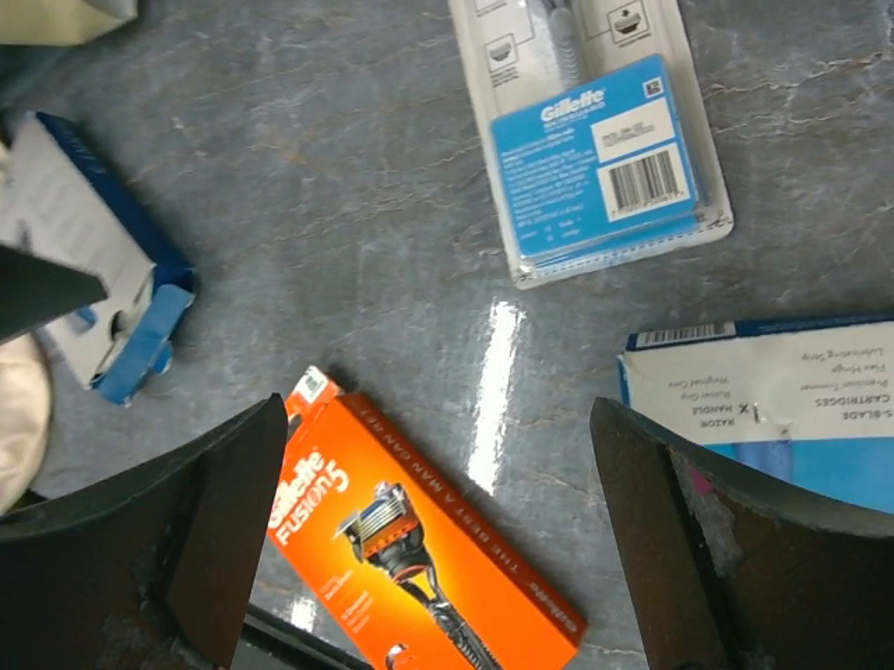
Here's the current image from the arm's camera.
If this image were projected onto a see-through screen, is the white-and-blue box at pixel [597, 175] on the right or left for viewers behind the screen? Left.
If the white-and-blue box at pixel [597, 175] were nudged toward the picture's centre line, which way would it travel, left or right? Left.
